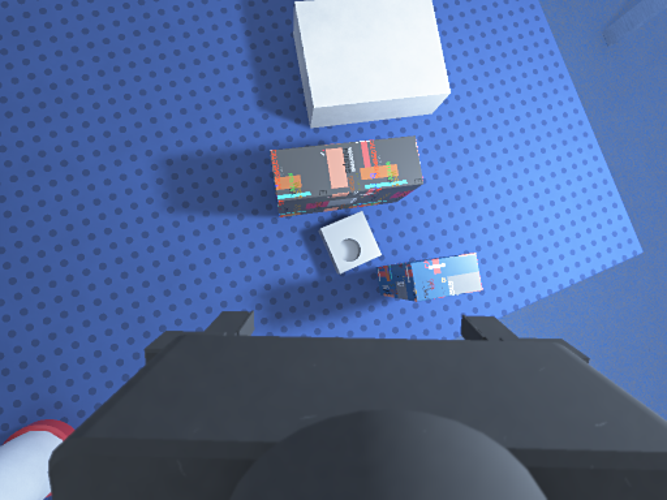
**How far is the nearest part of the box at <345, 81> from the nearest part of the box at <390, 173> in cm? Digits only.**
6.8

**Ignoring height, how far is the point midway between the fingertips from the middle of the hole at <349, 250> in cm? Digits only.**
8.1

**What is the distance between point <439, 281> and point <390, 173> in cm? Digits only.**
14.4

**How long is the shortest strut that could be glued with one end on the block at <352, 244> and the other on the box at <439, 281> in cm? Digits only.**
1.4

